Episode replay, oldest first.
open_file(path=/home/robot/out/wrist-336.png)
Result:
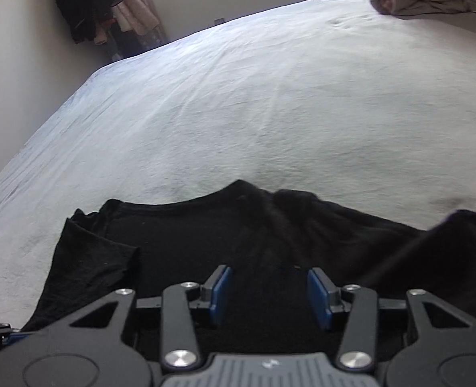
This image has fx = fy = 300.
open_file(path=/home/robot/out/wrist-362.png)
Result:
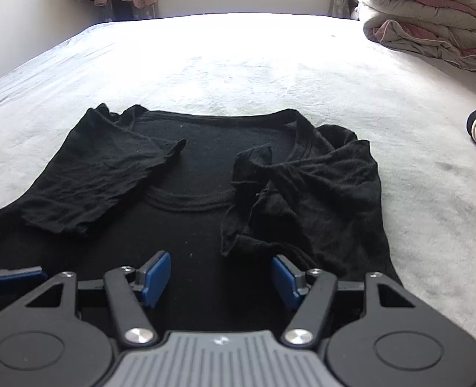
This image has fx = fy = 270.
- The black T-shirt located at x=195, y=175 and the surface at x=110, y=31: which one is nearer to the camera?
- The black T-shirt located at x=195, y=175 sits closer.
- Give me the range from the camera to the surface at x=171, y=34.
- 756 mm.
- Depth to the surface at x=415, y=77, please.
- Roughly 438 mm from the viewpoint.
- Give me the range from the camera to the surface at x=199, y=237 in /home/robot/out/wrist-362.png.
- Around 181 mm.
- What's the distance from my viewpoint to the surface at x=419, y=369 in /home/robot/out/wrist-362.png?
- Depth: 41 mm.
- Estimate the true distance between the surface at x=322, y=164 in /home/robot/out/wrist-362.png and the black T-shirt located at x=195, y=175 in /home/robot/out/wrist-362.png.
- About 109 mm.
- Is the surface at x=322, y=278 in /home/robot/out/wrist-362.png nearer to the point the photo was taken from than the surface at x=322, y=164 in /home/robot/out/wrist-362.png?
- yep
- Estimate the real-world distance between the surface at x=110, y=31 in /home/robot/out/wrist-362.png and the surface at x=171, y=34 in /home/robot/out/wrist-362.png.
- Best guess: 583 mm.
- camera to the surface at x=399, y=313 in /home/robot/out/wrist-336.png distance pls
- About 76 mm.
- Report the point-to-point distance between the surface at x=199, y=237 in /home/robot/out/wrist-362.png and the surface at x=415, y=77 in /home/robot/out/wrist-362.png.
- Roughly 542 mm.
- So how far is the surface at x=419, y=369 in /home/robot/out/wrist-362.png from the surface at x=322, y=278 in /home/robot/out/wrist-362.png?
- roughly 51 mm
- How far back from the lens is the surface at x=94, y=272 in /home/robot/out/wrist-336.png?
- Depth: 281 mm.
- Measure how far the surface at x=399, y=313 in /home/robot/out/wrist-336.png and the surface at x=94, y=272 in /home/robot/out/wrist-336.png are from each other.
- roughly 291 mm
